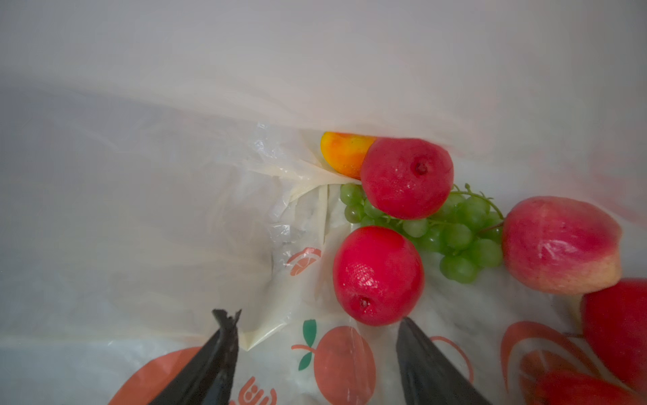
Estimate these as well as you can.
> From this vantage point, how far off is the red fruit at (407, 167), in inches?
5.3 in
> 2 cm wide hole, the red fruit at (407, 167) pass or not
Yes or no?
no
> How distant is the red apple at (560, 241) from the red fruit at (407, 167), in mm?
102 mm
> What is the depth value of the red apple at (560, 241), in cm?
13.7 cm
